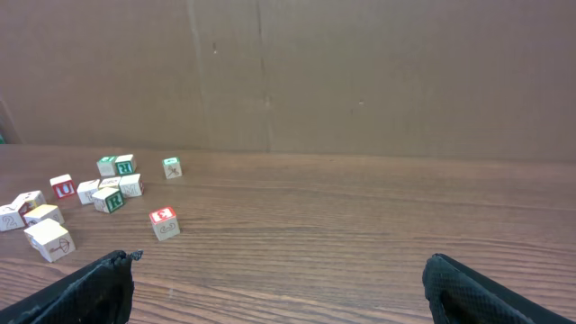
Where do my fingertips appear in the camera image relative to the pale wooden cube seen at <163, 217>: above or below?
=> below
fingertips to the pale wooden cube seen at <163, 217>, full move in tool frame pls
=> 16.8 centimeters left, 16.3 centimeters down and 25.5 centimeters forward
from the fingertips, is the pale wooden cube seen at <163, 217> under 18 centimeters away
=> no
